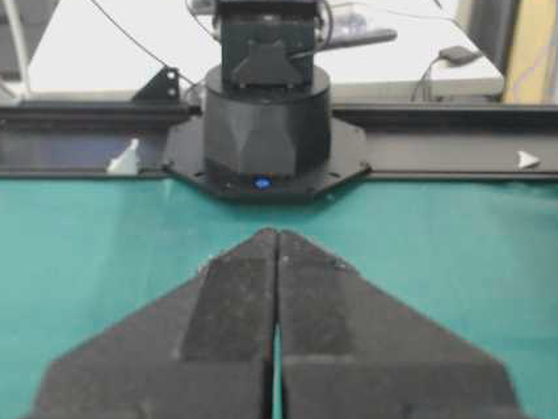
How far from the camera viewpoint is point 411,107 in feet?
3.19

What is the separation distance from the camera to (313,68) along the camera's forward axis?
76.3cm

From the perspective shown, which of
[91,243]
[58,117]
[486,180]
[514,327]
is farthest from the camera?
[58,117]

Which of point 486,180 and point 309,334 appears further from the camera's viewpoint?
point 486,180

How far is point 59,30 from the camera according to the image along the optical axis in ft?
4.12

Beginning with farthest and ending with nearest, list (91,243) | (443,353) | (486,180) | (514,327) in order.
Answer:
(486,180) → (91,243) → (514,327) → (443,353)

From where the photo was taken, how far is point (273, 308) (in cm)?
12.3

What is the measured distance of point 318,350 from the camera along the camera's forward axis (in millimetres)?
102

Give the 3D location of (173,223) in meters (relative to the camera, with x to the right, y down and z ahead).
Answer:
(-0.093, 0.013, 0.755)

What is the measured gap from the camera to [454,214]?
783 mm

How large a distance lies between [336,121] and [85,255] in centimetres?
33.0

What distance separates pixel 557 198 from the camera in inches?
32.02

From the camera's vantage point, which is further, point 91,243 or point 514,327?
point 91,243

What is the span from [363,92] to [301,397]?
1031mm

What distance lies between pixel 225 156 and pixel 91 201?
131 mm

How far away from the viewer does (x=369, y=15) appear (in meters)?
1.36

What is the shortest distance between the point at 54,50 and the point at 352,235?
61.6 centimetres

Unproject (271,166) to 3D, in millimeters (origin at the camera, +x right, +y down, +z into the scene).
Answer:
(-7, -40, 789)

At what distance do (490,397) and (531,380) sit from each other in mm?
525

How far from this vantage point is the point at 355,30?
4.099 feet

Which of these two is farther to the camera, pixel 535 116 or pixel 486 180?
pixel 535 116

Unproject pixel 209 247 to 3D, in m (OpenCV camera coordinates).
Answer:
(-0.059, 0.032, 0.723)

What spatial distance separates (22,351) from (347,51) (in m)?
0.74
